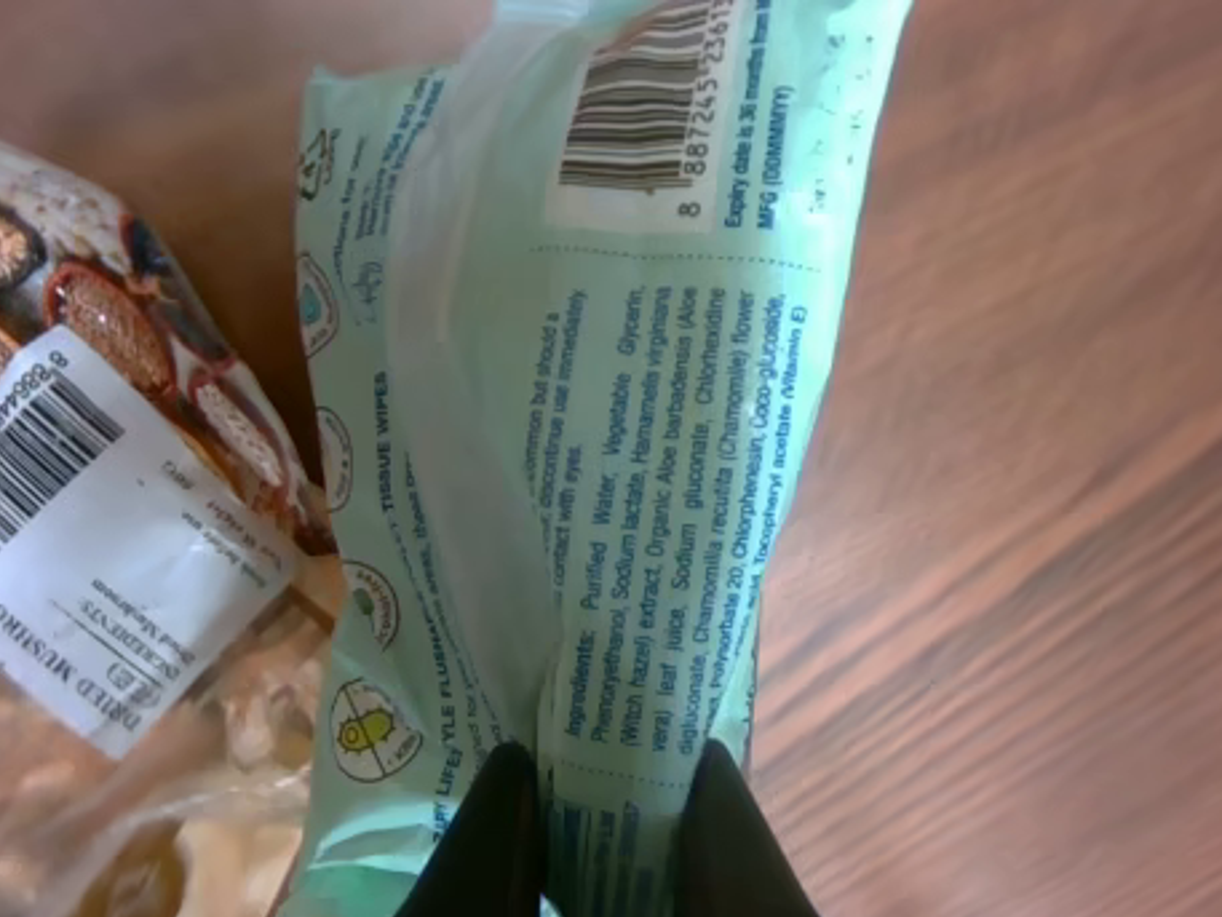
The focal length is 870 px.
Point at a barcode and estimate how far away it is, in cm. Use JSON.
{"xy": [57, 437], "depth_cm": 13.0}
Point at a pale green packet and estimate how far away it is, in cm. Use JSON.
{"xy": [578, 209], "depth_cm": 7.8}
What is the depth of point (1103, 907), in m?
0.260
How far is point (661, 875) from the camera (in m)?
0.071
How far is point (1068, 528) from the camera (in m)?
0.206
